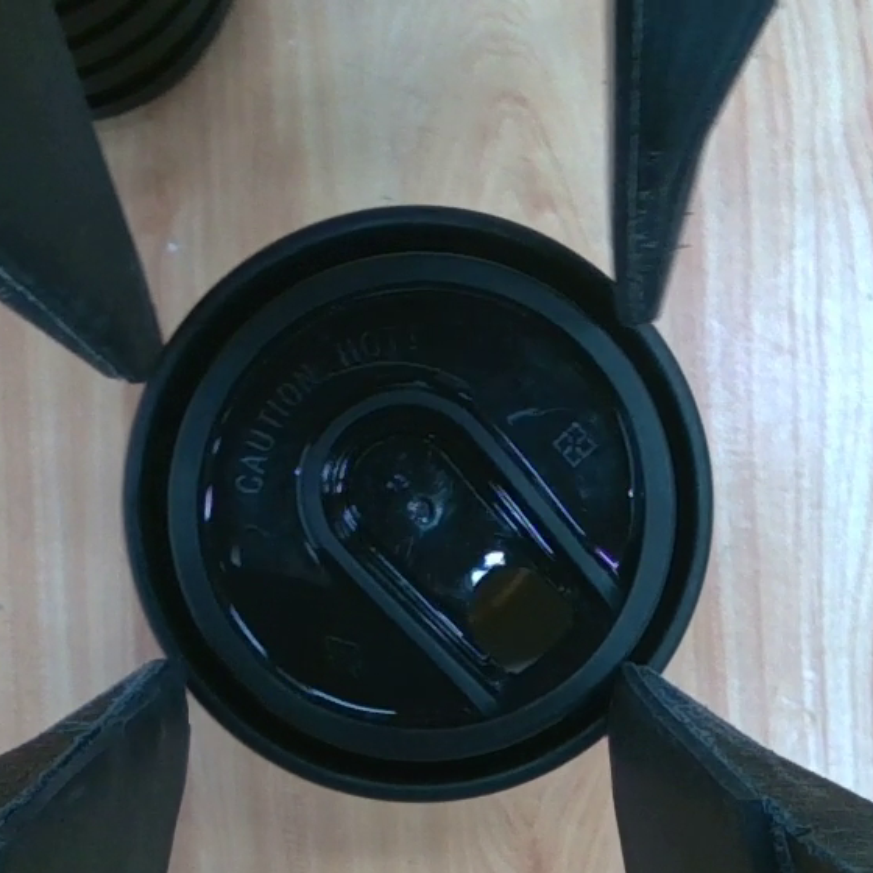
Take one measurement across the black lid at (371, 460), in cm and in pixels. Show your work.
Real size: about 7.8 cm
Edges: (200, 305), (610, 677)
Apparent size = sqrt((610 - 200)^2 + (677 - 305)^2) = 554 px
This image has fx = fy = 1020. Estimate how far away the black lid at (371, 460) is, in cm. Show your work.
Distance from the camera = focal length * real size / apparent size = 1020 * 7.8 / 554 = 14.4 cm
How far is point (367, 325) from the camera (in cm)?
14.1
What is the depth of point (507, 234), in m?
0.141
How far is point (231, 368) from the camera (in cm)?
14.2
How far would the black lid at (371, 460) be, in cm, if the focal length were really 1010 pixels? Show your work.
Distance from the camera = focal length * real size / apparent size = 1010 * 7.8 / 554 = 14.2 cm
